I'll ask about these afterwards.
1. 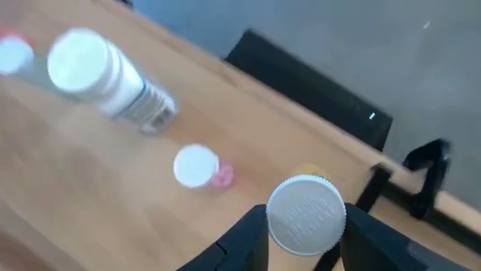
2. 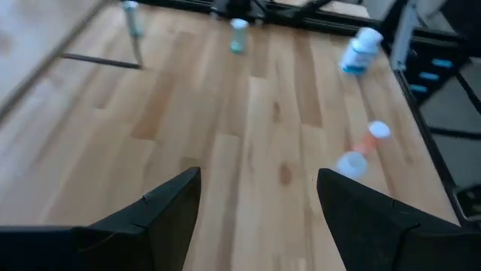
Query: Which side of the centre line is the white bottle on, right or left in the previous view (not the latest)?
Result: left
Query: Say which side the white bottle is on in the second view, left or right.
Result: right
